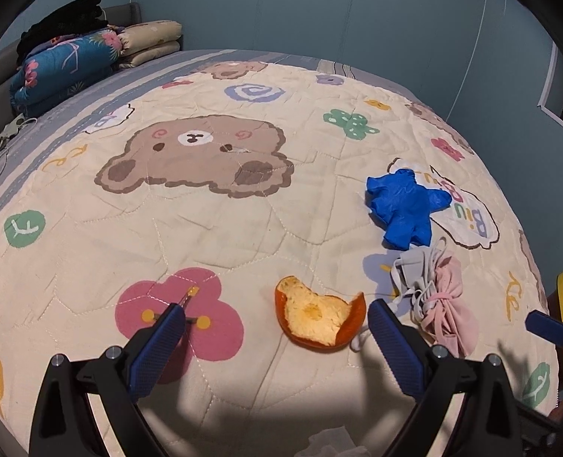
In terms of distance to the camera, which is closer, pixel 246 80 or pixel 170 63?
pixel 246 80

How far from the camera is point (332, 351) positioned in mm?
124

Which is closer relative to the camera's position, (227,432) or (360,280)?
(227,432)

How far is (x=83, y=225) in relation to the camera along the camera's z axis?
151 millimetres

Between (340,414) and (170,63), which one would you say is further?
(170,63)

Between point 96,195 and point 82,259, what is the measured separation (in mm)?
83

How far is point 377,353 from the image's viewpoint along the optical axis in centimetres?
12.3

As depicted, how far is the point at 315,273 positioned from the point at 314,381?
0.077 meters

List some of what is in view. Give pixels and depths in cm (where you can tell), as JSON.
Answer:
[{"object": "blue disposable glove", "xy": [403, 206], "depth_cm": 20.0}, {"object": "bed quilt", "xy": [209, 232], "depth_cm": 17.4}, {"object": "crumpled white tissue", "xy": [332, 452]}, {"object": "orange peel", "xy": [319, 318], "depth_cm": 12.7}]

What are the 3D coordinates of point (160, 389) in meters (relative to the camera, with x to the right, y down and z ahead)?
(-0.065, 0.085, 0.087)

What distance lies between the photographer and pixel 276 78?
459 millimetres

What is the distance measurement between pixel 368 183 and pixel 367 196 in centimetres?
1.7

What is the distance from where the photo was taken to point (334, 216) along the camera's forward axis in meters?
0.205

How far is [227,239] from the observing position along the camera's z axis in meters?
0.172

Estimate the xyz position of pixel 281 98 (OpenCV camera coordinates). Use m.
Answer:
(0.002, -0.244, 0.378)

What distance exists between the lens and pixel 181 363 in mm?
101

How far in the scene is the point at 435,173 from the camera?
298 mm

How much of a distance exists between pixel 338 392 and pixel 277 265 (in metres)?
0.097
